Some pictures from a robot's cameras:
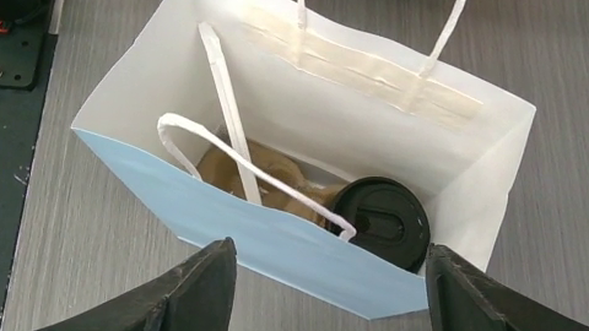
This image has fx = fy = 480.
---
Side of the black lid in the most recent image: right.
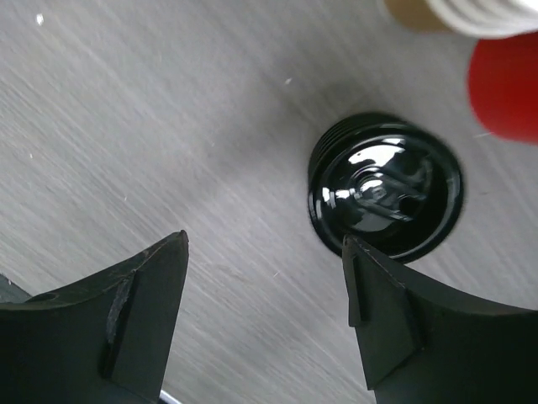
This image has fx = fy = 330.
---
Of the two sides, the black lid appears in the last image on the right.
